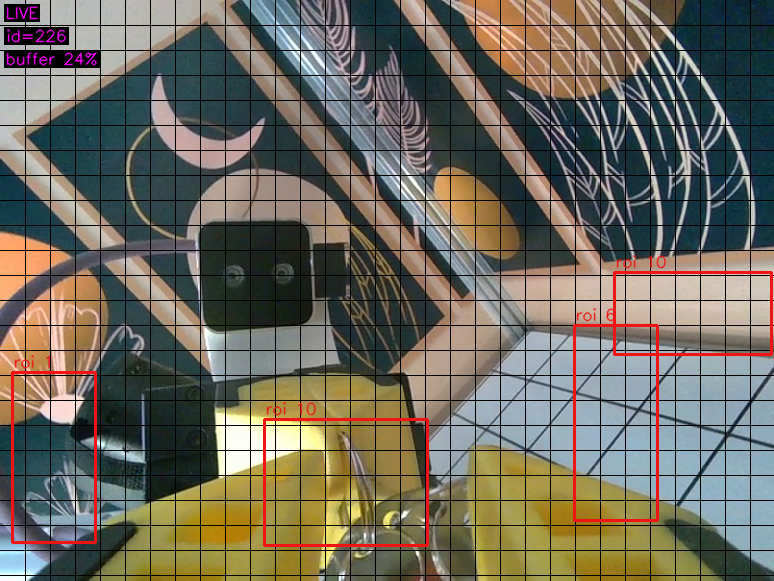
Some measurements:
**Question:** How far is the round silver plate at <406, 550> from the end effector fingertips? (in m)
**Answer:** 0.027 metres

